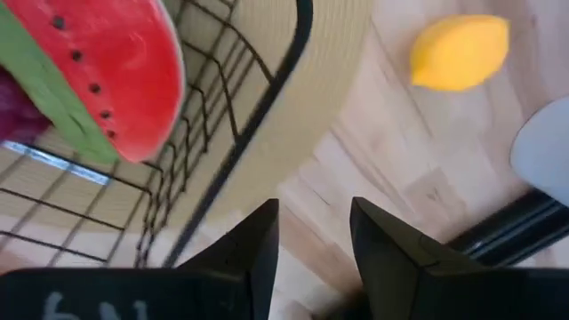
### If you measured from the camera, how much farther would the spot at (39, 219) be than the spot at (423, 65)? [m]
About 0.046 m.

### How far does the camera sit from the spot at (485, 108)? [m]
It's roughly 0.259 m from the lens.

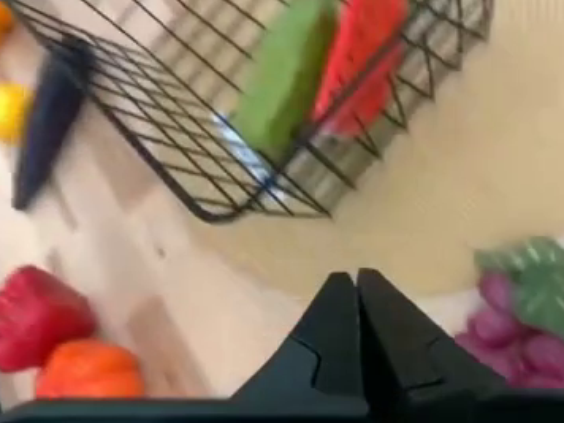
### How far does the camera sit from the spot at (11, 363)? [m]
It's roughly 0.353 m from the lens.

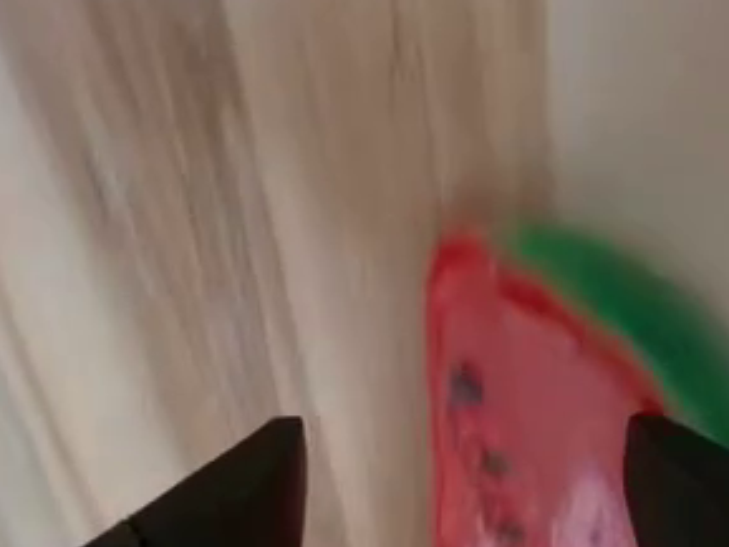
### How far does the camera sit from the spot at (122, 18)? [m]
It's roughly 0.116 m from the lens.

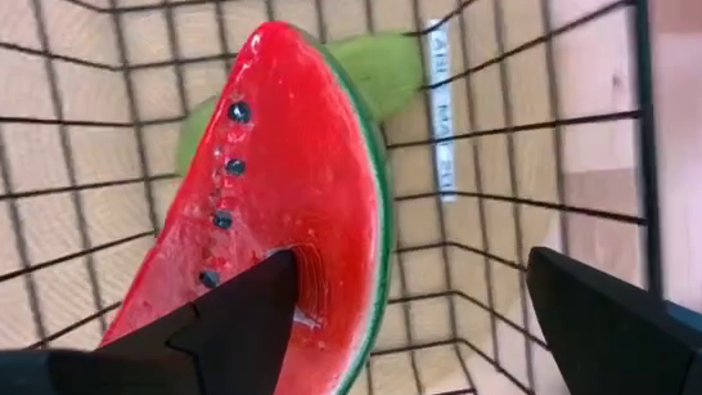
### How far does the camera sit from the spot at (558, 130)? [m]
It's roughly 0.225 m from the lens.

